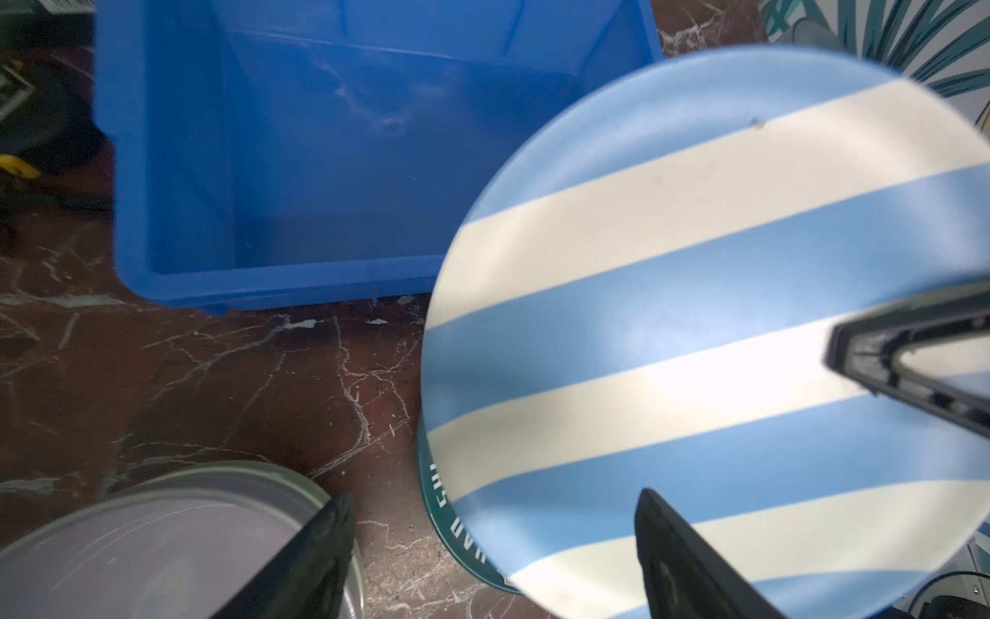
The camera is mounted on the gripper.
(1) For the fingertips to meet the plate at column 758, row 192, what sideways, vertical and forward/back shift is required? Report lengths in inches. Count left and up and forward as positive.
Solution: (-3.4, 2.7, 2.1)
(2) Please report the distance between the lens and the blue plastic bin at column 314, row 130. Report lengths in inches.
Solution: 11.2
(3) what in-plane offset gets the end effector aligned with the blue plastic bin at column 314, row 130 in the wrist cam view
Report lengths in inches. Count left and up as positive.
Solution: (5.7, 3.3)
